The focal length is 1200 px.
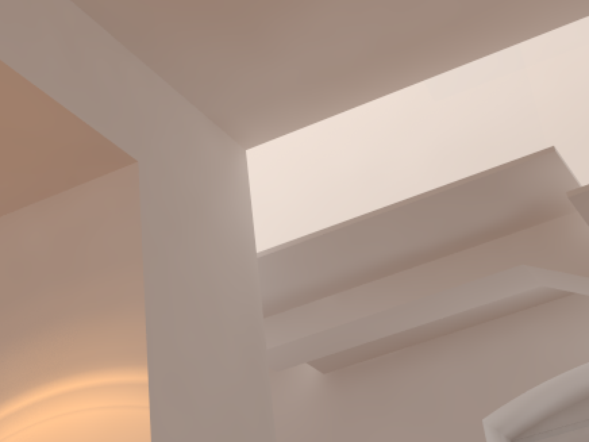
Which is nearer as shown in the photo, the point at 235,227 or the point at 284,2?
the point at 284,2

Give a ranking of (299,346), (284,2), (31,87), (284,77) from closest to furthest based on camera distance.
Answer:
(31,87) < (284,2) < (284,77) < (299,346)

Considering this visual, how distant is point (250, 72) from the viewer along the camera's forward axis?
391 centimetres

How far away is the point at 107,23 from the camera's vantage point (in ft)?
11.9

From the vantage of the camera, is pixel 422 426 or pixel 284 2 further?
pixel 422 426

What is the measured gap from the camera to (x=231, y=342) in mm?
3733

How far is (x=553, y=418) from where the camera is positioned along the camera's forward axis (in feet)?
16.5

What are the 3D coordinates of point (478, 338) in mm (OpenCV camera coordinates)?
(759, 481, 4942)

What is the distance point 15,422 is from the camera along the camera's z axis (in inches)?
134

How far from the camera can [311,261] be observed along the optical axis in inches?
169

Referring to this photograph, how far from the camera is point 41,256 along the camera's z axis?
3602 millimetres

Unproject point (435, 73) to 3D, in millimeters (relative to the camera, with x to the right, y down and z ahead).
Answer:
(480, -499, 4027)

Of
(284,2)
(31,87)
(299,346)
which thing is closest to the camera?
(31,87)

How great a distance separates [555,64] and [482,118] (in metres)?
0.40

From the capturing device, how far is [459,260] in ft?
14.3

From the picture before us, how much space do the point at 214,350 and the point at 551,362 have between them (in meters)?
1.70

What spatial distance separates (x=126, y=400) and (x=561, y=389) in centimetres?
222

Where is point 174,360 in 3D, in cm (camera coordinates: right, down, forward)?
(-33, 38, 339)

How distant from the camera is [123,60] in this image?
12.1 ft

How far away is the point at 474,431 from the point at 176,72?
195cm

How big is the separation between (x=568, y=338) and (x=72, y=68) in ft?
7.75

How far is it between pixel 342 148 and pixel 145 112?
207cm
